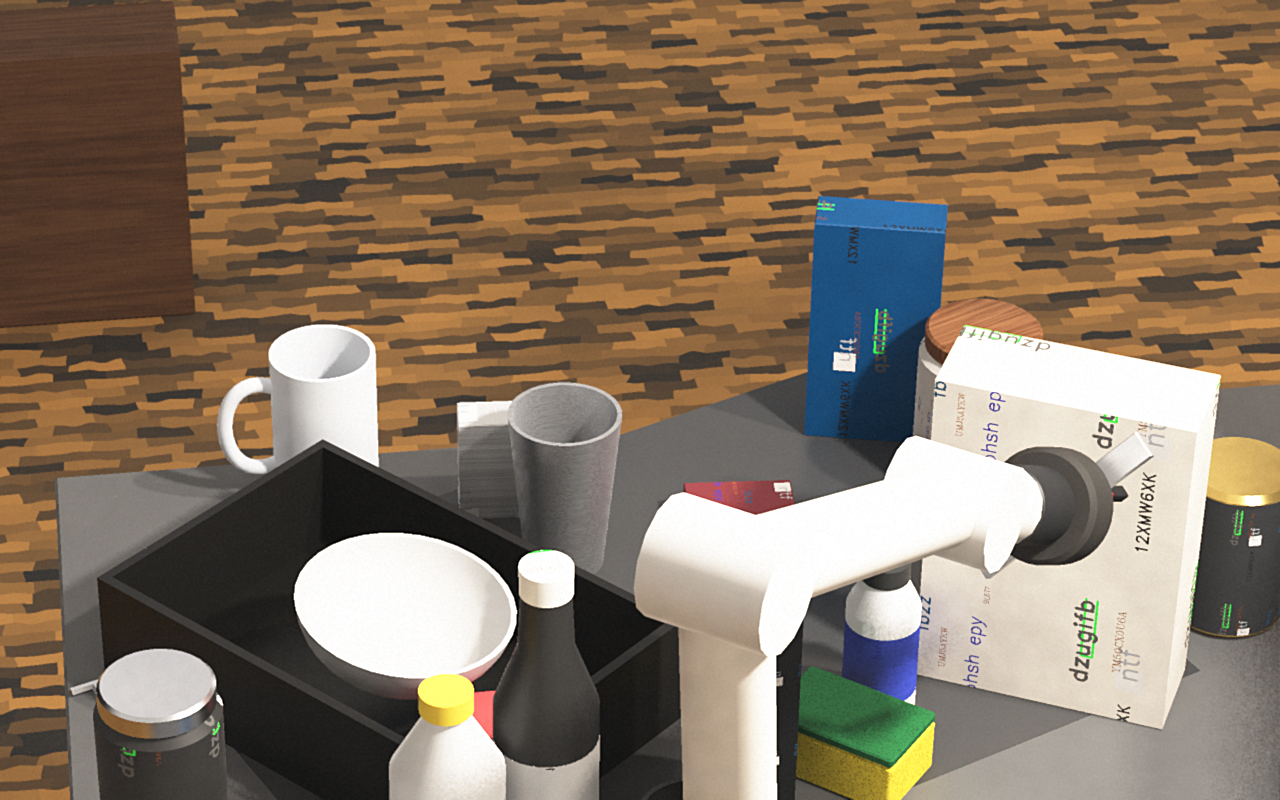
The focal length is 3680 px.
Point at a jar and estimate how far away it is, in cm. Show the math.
Location: (159, 729)
Edges: (94, 730), (223, 722)
Apparent span = sqrt((223 - 94)^2 + (730 - 722)^2) = 129 px
Real span ≈ 7.1 cm
Distance from the camera = focal length * real span / apparent span = 3680 * 7.1 / 129 = 202.5 cm
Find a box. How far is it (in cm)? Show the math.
Location: (870, 314)
Edges: (810, 315), (925, 323)
Apparent span = sqrt((925 - 810)^2 + (323 - 315)^2) = 115 px
Real span ≈ 7.8 cm
Distance from the camera = focal length * real span / apparent span = 3680 * 7.8 / 115 = 249.6 cm
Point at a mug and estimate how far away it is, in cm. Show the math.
Location: (311, 397)
Edges: (221, 404), (375, 393)
Apparent span = sqrt((375 - 221)^2 + (404 - 393)^2) = 154 px
Real span ≈ 10.1 cm
Distance from the camera = focal length * real span / apparent span = 3680 * 10.1 / 154 = 241.4 cm
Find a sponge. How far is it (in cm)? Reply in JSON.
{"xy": [860, 738], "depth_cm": 218.7}
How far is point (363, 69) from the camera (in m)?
4.46
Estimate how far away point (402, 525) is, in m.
2.36
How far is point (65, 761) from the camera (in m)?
3.35
